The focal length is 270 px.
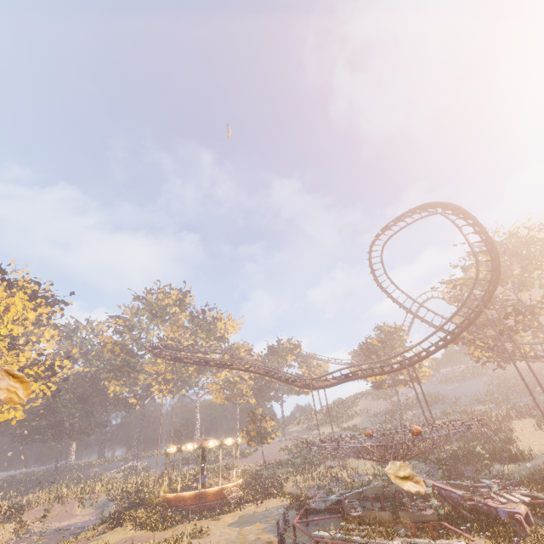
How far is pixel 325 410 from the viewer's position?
222 ft

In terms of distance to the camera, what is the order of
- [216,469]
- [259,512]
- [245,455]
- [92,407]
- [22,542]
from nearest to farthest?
[259,512], [22,542], [216,469], [245,455], [92,407]

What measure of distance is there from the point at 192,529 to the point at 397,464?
865 inches

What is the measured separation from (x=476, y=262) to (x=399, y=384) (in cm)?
2664

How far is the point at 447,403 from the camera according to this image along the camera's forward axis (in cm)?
4641

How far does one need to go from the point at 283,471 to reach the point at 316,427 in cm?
2698

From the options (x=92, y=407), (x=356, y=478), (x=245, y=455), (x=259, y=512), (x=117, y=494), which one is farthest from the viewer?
(x=92, y=407)

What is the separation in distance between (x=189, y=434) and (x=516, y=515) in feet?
205

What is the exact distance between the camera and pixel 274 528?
54.0 feet

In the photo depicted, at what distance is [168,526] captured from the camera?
61.5 ft

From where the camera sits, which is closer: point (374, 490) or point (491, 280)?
point (374, 490)

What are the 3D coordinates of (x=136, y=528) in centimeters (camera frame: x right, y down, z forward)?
(-981, 1853, 1967)

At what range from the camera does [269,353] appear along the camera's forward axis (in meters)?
60.9

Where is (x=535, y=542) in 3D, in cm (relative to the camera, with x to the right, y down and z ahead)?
(933, 960, 965)

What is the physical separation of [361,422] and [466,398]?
739 inches

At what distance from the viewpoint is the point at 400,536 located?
456 inches

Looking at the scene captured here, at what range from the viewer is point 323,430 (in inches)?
2183

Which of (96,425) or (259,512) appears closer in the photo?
(259,512)

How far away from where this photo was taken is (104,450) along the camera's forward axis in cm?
6825

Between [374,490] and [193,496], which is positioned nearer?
[374,490]

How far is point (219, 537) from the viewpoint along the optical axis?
1584cm

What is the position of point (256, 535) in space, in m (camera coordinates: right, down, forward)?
(-0.91, 15.14, 15.66)

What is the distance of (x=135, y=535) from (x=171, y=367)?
46.7 metres
